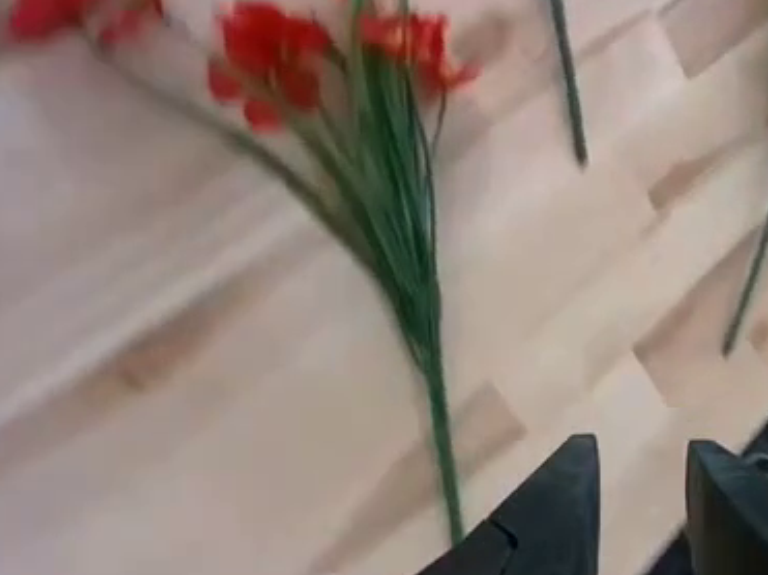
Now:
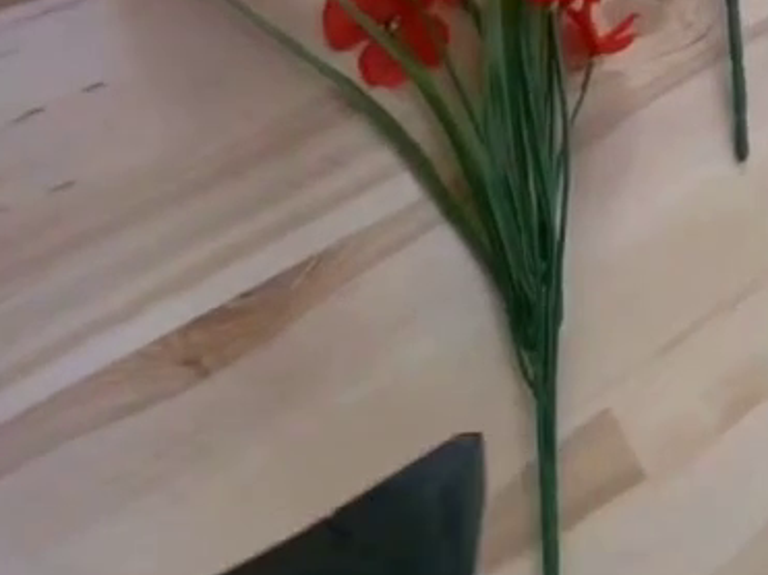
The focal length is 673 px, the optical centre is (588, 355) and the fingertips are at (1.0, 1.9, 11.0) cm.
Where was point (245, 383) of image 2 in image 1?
[180, 392]
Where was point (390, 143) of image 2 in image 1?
[278, 177]
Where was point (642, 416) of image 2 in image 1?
[519, 384]
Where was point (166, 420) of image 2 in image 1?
[118, 430]
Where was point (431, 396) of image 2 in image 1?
[338, 385]
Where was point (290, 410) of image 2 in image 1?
[221, 410]
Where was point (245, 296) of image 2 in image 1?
[170, 319]
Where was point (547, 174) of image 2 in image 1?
[416, 193]
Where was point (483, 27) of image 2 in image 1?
[348, 74]
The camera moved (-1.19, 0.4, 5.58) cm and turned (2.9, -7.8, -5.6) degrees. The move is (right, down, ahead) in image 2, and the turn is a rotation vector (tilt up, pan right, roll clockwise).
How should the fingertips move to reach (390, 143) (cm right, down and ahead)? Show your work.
Match in image 1: (278, 177)
Lens distortion: small
Without the rotation = (278, 177) rotated by (-2.9, 7.8, 5.6) degrees = (402, 198)
Shift in y = 198 - 143 = 55 px
Pixels from centre = 198 - 355 = -157 px
Depth = (focal length × move down - pixels from centre × move ahead) / shift = (673 × 0.4 - (-157) × 5.58) / 55 = (269.2 - (-876.06)) / 55 = 1145.26 / 55 = 20.8 cm
Right of the camera = (x - centre x) × depth / focal length = (390 - 588) × 20.8 / 673 = -6.1 cm
Down from the camera = (y - centre y) × depth / focal length = (143 - 355) × 20.8 / 673 = -6.6 cm
Offset = (right, down, depth) - fingertips = (-6.1, -6.6, 20.8) - (1.0, 1.9, 11.0) = (-7.1, -8.5, 9.8) cm
Between the fingers? no
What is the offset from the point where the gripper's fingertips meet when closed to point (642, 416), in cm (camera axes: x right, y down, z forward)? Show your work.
Match in image 1: (519, 384)
Lens distortion: small
Without the rotation = (519, 384) rotated by (-2.9, 7.8, 5.6) degrees = (607, 416)
Shift in x = 607 - 642 = -35 px
Pixels from centre = 607 - 588 = 19 px
Depth = (focal length × move right - pixels from centre × move ahead) / shift = (673 × (-1.19) - 19 × 5.58) / (-35) = (-800.87 - 106.02) / (-35) = -906.89 / (-35) = 25.9 cm
Right of the camera = (x - centre x) × depth / focal length = (642 - 588) × 25.9 / 673 = 2.1 cm
Down from the camera = (y - centre y) × depth / focal length = (416 - 355) × 25.9 / 673 = 2.3 cm
Offset = (right, down, depth) - fingertips = (2.1, 2.3, 25.9) - (1.0, 1.9, 11.0) = (1.1, 0.4, 14.9) cm
Between the fingers? no
